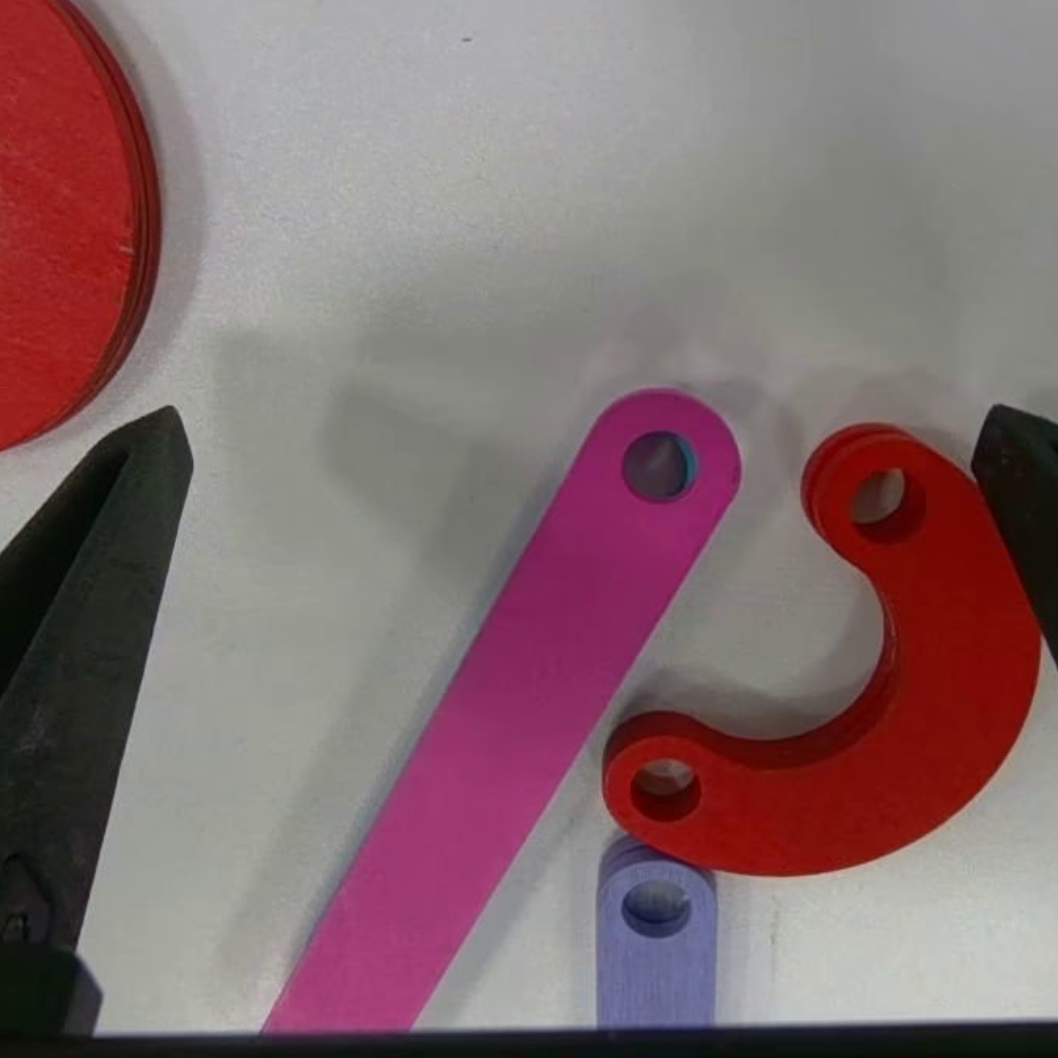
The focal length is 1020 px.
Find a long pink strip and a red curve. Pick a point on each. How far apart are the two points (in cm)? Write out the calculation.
Long pink strip: at (524, 714), depth ≈ 13.9 cm
Red curve: at (901, 714), depth ≈ 13.9 cm
Gap across the image ≈ 5.2 cm
Depth gap = 13.9 − 13.9 = 0.0 cm
Total distance = √(gap across the image² + depth gap²) = √(5.2² + 0.0²) = 5.2 cm
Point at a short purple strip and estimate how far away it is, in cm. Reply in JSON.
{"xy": [656, 931], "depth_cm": 15.3}
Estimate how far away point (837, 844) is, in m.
0.144
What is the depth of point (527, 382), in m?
0.140
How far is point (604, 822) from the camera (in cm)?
15.5
